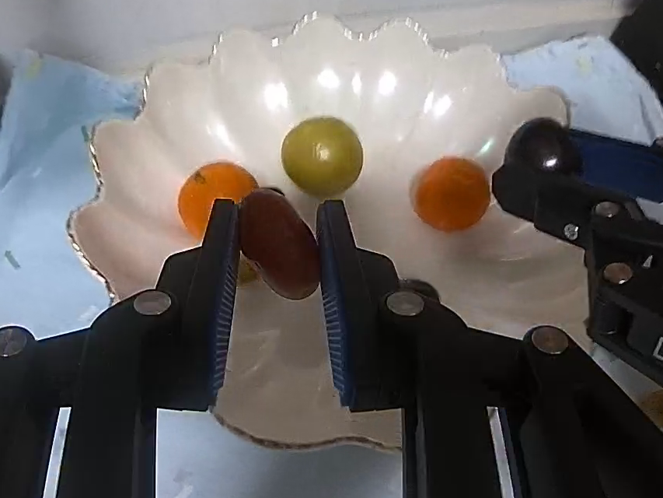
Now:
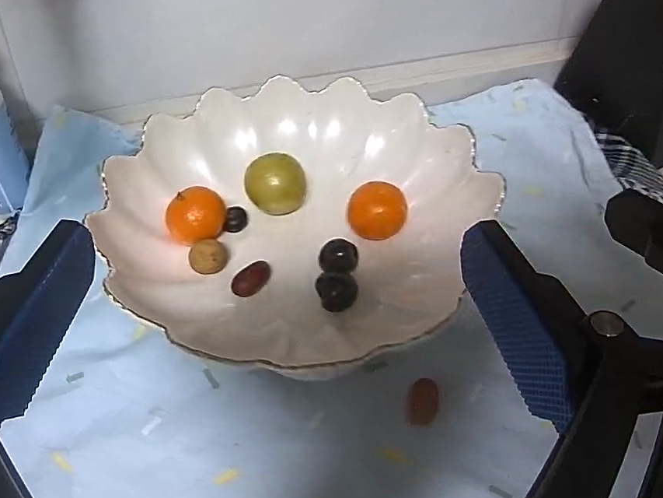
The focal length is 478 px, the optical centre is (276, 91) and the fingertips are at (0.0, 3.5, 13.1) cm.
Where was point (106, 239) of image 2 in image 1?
[99, 243]
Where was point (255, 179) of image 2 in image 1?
[299, 151]
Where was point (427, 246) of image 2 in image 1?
[515, 241]
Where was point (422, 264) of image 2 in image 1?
[511, 265]
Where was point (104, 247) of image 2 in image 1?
[95, 256]
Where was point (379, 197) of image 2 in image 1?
[457, 177]
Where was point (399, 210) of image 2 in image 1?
[480, 194]
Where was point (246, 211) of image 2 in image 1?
[285, 193]
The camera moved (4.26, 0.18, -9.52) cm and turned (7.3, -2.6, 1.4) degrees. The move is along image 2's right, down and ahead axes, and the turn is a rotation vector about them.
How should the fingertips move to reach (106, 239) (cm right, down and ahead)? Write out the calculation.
Match in image 1: (99, 243)
Lens distortion: large, but it mostly cancels out here
Without the rotation = (99, 243) rotated by (-7.3, 2.6, -1.4) degrees = (120, 314)
Parallax in y = 314 - 239 = 75 px
Pixels from centre = 314 - 91 = 223 px
Depth = (focal length * move down - pixels from centre * move ahead) / parallax = (478 * 0.18 - 223 * (-9.52)) / 75 = (86.04 - (-2122.96)) / 75 = 2209 / 75 = 29.5 cm
Right of the camera ≈ -11.4 cm
Down from the camera ≈ 9.9 cm
From the fingertips = (right, down, depth) - fingertips = (-11.4, 9.9, 29.5) - (0.0, 3.5, 13.1) = (-11.4, 6.4, 16.4) cm
Between the fingers? no
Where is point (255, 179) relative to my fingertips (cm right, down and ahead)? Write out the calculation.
Match in image 1: (299, 151)
Lens distortion: small
Without the rotation = (299, 151) rotated by (-7.3, 2.6, -1.4) degrees = (324, 214)
Parallax in x = 324 - 255 = 69 px
Pixels from centre = 324 - 276 = 48 px
Depth = (focal length * move right - pixels from centre * move ahead) / parallax = (478 * 4.26 - 48 * (-9.52)) / 69 = (2036.28 - (-456.96)) / 69 = 2493.24 / 69 = 36.1 cm
Right of the camera = (x - centre x) * depth / focal length = (255 - 276) * 36.1 / 478 = -1.6 cm
Down from the camera = (y - centre y) * depth / focal length = (179 - 91) * 36.1 / 478 = 6.6 cm
From the fingertips = (right, down, depth) - fingertips = (-1.6, 6.6, 36.1) - (0.0, 3.5, 13.1) = (-1.6, 3.1, 23.0) cm
Between the fingers? no
